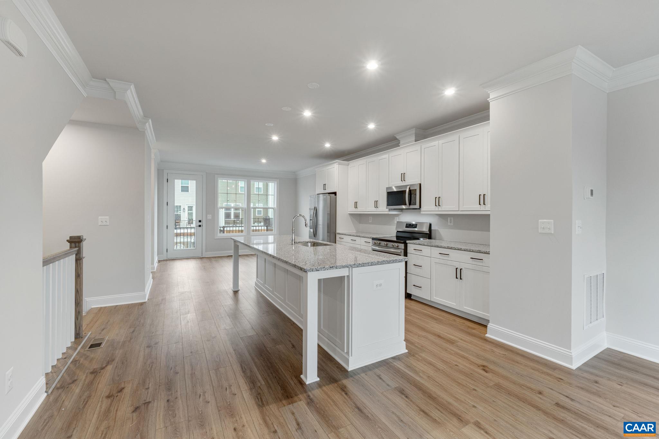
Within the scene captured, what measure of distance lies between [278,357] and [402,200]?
117 inches

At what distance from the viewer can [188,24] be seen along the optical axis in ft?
6.55

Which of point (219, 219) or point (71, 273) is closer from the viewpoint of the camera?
point (71, 273)

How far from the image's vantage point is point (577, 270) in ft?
7.68

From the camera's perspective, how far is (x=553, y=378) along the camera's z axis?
2127 millimetres

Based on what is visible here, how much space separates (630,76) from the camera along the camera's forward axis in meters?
2.46

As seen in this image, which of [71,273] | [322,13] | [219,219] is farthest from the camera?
[219,219]

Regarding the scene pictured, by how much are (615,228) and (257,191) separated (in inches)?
302

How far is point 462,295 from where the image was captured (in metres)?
3.30

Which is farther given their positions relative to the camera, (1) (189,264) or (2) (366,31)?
(1) (189,264)

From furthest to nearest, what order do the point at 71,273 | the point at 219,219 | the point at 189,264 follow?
the point at 219,219 → the point at 189,264 → the point at 71,273

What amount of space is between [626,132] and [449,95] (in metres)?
1.56

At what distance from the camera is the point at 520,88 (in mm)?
2607

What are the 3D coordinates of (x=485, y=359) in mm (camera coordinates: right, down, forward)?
(1315, 1181, 2393)

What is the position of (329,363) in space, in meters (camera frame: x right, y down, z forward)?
(0.00, 1.18, 2.33)

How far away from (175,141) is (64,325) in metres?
3.61

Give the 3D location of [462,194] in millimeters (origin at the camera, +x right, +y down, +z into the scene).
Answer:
(1680, -322, 3598)

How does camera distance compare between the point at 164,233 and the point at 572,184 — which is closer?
the point at 572,184

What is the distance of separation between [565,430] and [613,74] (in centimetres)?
290

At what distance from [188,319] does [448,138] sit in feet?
12.9

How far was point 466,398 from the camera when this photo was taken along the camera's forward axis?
74.2 inches

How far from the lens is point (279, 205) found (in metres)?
8.78

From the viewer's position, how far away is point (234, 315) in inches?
134
